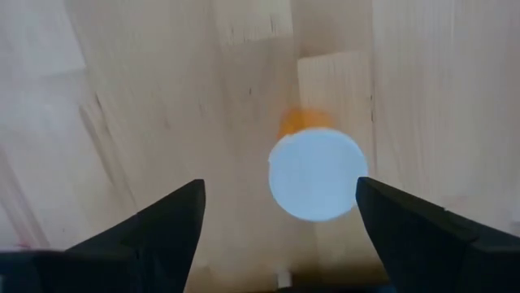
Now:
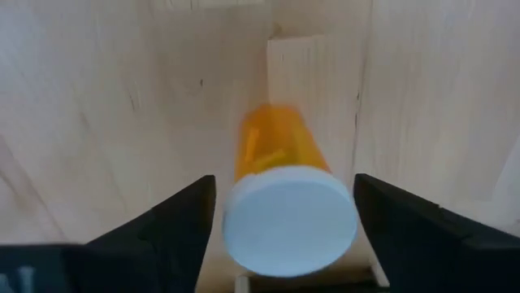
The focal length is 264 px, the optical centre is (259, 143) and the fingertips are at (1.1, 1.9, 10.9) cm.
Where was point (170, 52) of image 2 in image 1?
[228, 72]
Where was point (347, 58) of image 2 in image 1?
[359, 68]
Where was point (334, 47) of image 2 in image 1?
[348, 61]
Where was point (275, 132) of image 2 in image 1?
[305, 126]
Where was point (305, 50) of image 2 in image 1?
[326, 65]
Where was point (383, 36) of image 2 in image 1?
[385, 49]
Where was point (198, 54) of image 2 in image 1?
[248, 72]
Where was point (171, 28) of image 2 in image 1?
[230, 57]
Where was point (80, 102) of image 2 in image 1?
[166, 111]
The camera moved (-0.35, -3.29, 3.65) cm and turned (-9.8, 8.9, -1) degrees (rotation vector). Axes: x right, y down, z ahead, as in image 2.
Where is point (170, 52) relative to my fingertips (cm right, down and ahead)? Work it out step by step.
In image 1: (228, 72)
Lens distortion: small
Without the rotation = (228, 72) rotated by (9.8, -8.9, 1) degrees = (183, 16)
Parallax in y = 16 - 52 = -36 px
Pixels from centre = 16 - 143 = -127 px
Depth = (focal length × move down - pixels from centre × move ahead) / parallax = (264 × (-3.29) - (-127) × 3.65) / (-36) = (-868.56 - (-463.55)) / (-36) = -405.01 / (-36) = 11.3 cm
Right of the camera = (x - centre x) × depth / focal length = (170 - 259) × 11.3 / 264 = -3.8 cm
Down from the camera = (y - centre y) × depth / focal length = (52 - 143) × 11.3 / 264 = -3.9 cm
Offset = (right, down, depth) - fingertips = (-3.8, -3.9, 11.3) - (1.1, 1.9, 10.9) = (-4.9, -5.8, 0.4) cm
Between the fingers? no
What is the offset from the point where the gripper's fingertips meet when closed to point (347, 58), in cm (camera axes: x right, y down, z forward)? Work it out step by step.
In image 1: (359, 68)
Lens distortion: small
Without the rotation = (359, 68) rotated by (9.8, -8.9, 1) degrees = (321, 23)
Parallax in y = 23 - 58 = -35 px
Pixels from centre = 23 - 143 = -120 px
Depth = (focal length × move down - pixels from centre × move ahead) / parallax = (264 × (-3.29) - (-120) × 3.65) / (-35) = (-868.56 - (-438)) / (-35) = -430.56 / (-35) = 12.3 cm
Right of the camera = (x - centre x) × depth / focal length = (347 - 259) × 12.3 / 264 = 4.1 cm
Down from the camera = (y - centre y) × depth / focal length = (58 - 143) × 12.3 / 264 = -4.0 cm
Offset = (right, down, depth) - fingertips = (4.1, -4.0, 12.3) - (1.1, 1.9, 10.9) = (3.0, -5.9, 1.4) cm
Between the fingers? no
